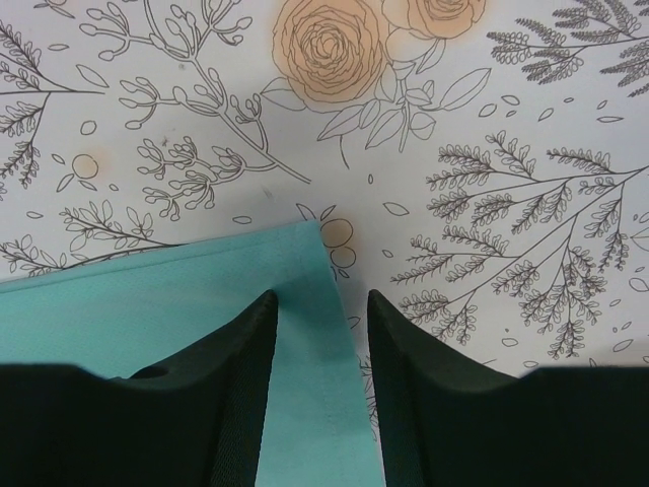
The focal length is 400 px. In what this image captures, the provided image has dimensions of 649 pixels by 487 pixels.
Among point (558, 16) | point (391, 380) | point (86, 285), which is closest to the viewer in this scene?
point (391, 380)

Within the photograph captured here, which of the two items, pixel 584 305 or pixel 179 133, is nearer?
pixel 179 133

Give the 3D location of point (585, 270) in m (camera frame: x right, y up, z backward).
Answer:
(0.105, -0.009, -0.159)

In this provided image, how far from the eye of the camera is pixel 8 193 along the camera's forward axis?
0.471ft

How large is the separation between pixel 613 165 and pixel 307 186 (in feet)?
0.376

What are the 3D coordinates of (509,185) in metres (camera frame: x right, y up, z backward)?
(0.069, 0.024, -0.148)

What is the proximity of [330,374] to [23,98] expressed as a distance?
15.4 cm

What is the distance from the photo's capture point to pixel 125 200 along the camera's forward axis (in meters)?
0.146

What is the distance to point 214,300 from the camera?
159 mm

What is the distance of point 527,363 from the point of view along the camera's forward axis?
0.170m

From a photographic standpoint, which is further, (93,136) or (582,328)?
(582,328)

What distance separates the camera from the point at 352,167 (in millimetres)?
145

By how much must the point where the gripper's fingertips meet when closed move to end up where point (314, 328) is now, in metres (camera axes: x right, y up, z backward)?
(-0.003, -0.014, -0.015)

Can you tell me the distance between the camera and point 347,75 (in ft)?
0.447

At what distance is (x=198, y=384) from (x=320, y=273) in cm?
9.4

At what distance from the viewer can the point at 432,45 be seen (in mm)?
134

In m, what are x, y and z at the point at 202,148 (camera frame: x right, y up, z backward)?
(-0.044, 0.035, -0.141)

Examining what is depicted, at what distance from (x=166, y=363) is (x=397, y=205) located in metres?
0.099

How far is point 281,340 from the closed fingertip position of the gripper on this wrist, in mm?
30

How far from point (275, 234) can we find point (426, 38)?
0.283 feet

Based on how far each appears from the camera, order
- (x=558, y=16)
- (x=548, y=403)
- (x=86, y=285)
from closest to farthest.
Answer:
1. (x=548, y=403)
2. (x=558, y=16)
3. (x=86, y=285)

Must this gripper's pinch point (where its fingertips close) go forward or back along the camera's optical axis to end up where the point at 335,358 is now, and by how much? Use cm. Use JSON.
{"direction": "forward", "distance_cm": 2.0}

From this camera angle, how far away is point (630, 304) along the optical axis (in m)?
0.164

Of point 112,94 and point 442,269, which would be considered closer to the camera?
point 112,94

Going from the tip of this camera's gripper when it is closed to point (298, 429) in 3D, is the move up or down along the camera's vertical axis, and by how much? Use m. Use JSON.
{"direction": "down", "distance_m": 0.063}

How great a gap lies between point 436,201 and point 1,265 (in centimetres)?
16.7

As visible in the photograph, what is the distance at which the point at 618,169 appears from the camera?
0.148m
